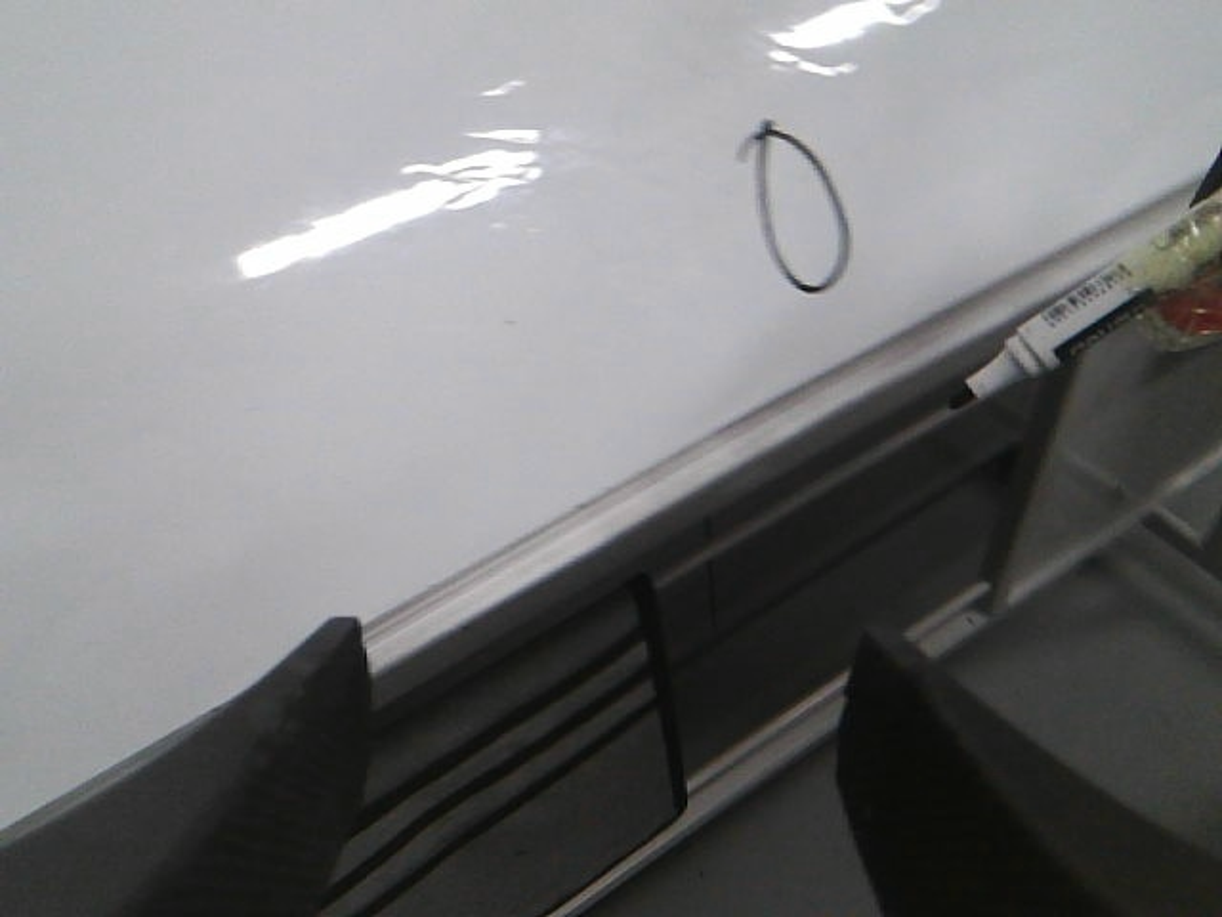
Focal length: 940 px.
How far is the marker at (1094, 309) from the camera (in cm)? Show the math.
Actual size ~ 1.4 cm
Edge pixels: (1078, 287), (1109, 331)
Apparent size = sqrt((1109 - 1078)**2 + (331 - 287)**2) = 54 px
Depth = focal length * actual size / apparent size = 940 * 1.4 / 54 = 24.4 cm
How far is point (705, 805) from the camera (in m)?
0.68
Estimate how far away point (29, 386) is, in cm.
27.8
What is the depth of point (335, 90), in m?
0.30
